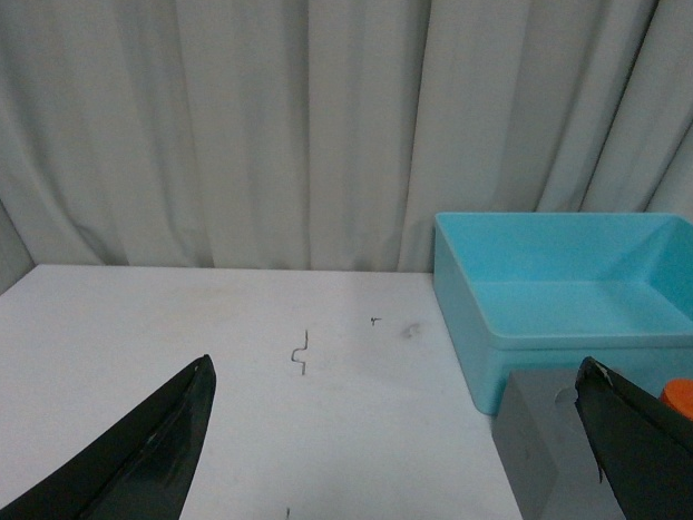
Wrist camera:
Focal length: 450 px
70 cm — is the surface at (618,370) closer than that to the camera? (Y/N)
Y.
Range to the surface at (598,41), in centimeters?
Around 45.2 cm.
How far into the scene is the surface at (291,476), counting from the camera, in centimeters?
Somewhere near 35.5 cm.
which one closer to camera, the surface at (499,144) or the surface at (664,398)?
Should be the surface at (664,398).
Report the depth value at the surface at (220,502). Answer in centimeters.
The depth is 33.4 cm.
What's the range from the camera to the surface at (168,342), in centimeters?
Depth: 49.4 cm.
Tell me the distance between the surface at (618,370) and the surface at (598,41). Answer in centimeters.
Approximately 32.6 cm.
